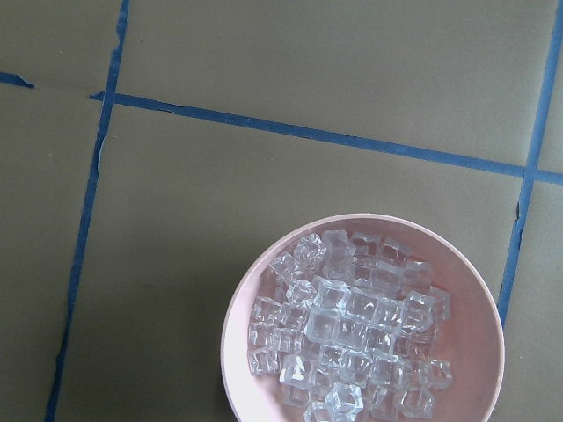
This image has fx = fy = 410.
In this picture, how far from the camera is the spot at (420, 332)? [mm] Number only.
334

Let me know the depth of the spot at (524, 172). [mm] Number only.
378

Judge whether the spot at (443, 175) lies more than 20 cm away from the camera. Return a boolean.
True

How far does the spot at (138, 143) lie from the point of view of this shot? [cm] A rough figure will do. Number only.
39

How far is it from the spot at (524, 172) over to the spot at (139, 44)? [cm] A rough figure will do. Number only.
38

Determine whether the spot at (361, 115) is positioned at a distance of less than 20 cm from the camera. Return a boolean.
False

